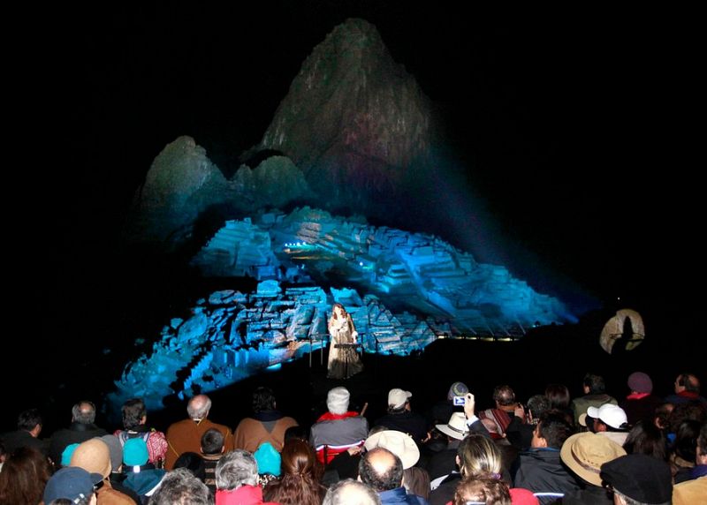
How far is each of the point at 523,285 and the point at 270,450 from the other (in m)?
10.4

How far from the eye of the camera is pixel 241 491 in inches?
108

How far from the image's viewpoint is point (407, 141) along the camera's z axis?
15.0m

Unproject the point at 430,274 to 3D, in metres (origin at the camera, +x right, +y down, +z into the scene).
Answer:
(1.66, 0.46, 12.66)

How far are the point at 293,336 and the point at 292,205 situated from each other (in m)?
4.19

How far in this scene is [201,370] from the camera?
9.86m

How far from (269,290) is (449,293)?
12.4ft

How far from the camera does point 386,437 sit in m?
3.08

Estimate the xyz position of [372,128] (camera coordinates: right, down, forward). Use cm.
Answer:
(47, -306, 1457)

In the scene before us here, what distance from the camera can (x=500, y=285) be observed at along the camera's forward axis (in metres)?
12.8

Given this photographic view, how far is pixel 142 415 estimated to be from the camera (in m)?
4.11

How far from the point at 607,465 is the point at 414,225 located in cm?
1186

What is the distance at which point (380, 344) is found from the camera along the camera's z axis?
1052 centimetres

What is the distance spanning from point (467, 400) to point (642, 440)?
39.8 inches

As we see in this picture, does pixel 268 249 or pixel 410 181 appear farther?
pixel 410 181

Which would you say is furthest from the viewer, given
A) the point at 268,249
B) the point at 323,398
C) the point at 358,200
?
the point at 358,200

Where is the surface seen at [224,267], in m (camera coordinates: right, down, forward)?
(-2.61, 0.31, 12.01)

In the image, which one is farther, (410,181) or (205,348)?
(410,181)

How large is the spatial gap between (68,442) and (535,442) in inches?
121

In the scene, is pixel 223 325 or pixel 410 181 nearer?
pixel 223 325

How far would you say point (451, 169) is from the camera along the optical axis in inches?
609

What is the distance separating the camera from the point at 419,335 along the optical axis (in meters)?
10.8

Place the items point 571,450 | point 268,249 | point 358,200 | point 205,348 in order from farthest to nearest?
point 358,200
point 268,249
point 205,348
point 571,450
